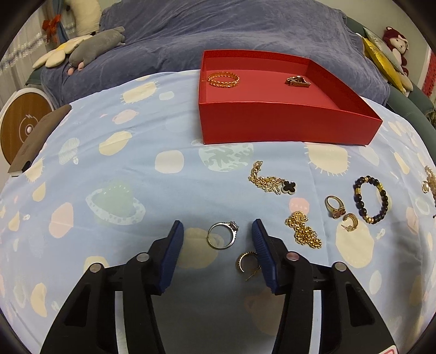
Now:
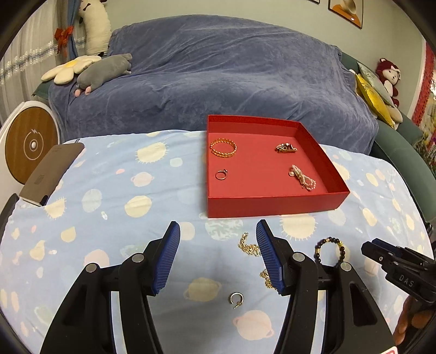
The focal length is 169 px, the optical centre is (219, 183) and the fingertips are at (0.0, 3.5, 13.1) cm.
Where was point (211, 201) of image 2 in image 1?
[204, 109]
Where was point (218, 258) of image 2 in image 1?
[218, 197]
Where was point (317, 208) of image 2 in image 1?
[346, 140]
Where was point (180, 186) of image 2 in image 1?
[169, 114]
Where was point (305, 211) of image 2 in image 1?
[333, 141]
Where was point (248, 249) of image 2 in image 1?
[264, 182]
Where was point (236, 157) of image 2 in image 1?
[239, 87]
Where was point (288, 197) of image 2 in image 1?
[311, 108]
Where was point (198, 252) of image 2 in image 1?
[189, 189]
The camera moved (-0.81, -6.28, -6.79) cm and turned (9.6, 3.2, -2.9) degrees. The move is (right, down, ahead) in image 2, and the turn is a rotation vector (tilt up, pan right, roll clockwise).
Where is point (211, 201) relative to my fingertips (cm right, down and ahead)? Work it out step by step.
Same point in image 1: (204, 109)
Lens distortion: small
Corrected for the turn = (204, 109) rotated by (-9.6, -3.2, 2.9) degrees = (198, 140)
Shift in y = 140 − 201 = -61 px
Pixels from centre = 140 − 183 = -43 px
Depth = (focal length × move down − pixels from centre × move ahead) ÷ shift = (169 × (-6.28) − (-43) × (-6.79)) ÷ (-61) = (-1061.32 − 291.97) ÷ (-61) = -1353.29 ÷ (-61) = 22.2 cm
Right of the camera = (x − centre x) × depth ÷ focal length = (211 − 219) × 22.2 ÷ 169 = -1.1 cm
Down from the camera = (y − centre y) × depth ÷ focal length = (201 − 183) × 22.2 ÷ 169 = 2.4 cm
From the fingertips = (right, down, depth) − fingertips = (-1.1, 2.4, 22.2) − (0.0, 3.5, 13.1) = (-1.1, -1.1, 9.1) cm
Between the fingers? no
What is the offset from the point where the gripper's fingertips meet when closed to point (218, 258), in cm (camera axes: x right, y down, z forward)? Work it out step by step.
Same point in image 1: (218, 197)
Lens distortion: too large to triangulate
Estimated depth ≈ 20.2 cm
Right of the camera ≈ -0.1 cm
Down from the camera ≈ 9.6 cm
From the fingertips = (right, down, depth) − fingertips = (-0.1, 9.6, 20.2) − (0.0, 3.5, 13.1) = (-0.1, 6.1, 7.1) cm
Between the fingers? no
